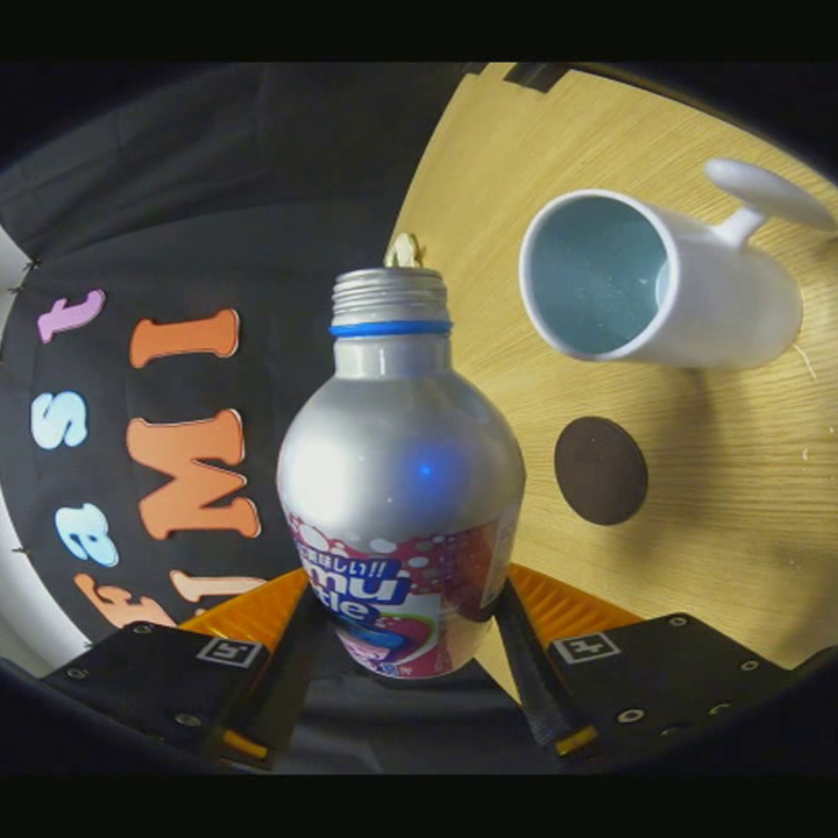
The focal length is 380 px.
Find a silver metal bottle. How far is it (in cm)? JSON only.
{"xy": [400, 455], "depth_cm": 7.8}
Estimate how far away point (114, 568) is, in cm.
62.8
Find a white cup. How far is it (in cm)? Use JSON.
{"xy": [648, 283], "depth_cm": 13.0}
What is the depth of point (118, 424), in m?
0.644
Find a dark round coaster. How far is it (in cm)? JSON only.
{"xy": [597, 455], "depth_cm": 21.3}
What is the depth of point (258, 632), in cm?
8.4
